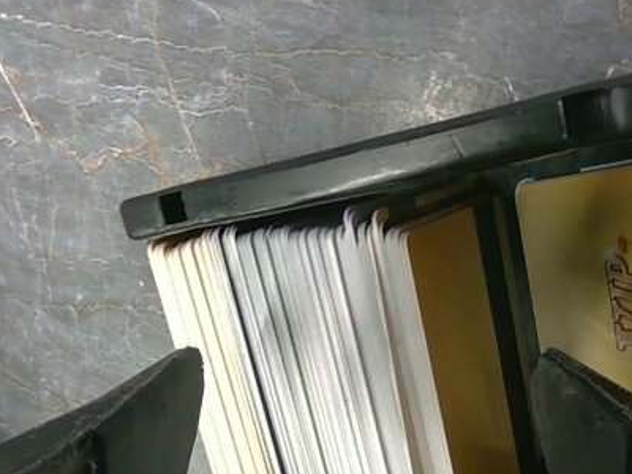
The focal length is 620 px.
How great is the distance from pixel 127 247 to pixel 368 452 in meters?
0.150

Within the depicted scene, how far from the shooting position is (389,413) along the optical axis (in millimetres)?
152

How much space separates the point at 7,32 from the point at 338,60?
15.4 centimetres

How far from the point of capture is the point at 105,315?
28.2 centimetres

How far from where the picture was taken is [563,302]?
0.173m

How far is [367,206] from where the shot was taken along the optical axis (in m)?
0.148

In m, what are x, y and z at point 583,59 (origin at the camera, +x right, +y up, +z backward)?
(0.073, 0.049, -0.167)

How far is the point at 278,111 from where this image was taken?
0.217 metres

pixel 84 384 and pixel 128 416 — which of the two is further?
pixel 84 384

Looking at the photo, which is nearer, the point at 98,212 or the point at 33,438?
the point at 33,438

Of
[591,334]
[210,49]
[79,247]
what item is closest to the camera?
[591,334]

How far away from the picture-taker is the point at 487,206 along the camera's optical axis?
17.3 cm

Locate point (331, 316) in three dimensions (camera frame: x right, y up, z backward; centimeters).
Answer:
(0.4, -2.0, -15.6)

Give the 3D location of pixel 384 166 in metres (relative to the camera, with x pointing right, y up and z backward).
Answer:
(0.013, 0.013, -0.116)

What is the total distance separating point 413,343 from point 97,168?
17.2 cm

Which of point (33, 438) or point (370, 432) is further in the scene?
point (370, 432)

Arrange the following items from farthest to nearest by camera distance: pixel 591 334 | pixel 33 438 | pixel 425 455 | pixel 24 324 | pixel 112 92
1. pixel 24 324
2. pixel 112 92
3. pixel 591 334
4. pixel 425 455
5. pixel 33 438

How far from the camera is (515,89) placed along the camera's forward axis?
0.582 ft

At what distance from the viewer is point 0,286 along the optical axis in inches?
12.35

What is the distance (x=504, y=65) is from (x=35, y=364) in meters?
0.261

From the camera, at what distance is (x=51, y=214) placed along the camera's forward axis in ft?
0.932

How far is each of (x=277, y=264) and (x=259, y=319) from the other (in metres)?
0.017
